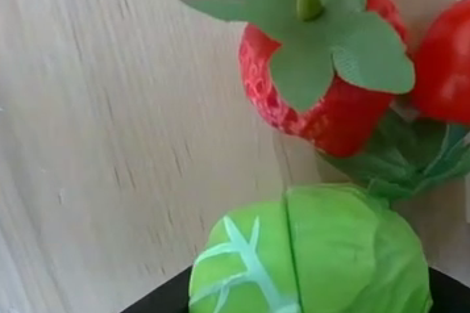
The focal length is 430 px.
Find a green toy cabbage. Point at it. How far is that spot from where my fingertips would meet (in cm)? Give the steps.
Where the fingertips would meet: pixel (315, 285), depth ≈ 11.0 cm
Green toy cabbage: pixel (312, 293), depth ≈ 7.1 cm
Ahead = object depth − fingertip depth = 7.1 − 11.0 = -3.9 cm
Right of the fingertips ≈ -0.4 cm
Down from the fingertips ≈ -0.5 cm
Total distance = √(ahead² + right² + down²) = √((-3.9)² + (-0.4)² + (-0.5)²) = 4.0 cm
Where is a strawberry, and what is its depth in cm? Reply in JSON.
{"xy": [335, 125], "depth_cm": 8.4}
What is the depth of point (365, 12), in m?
0.076
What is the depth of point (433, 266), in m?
0.112
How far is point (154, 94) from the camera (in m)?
0.102
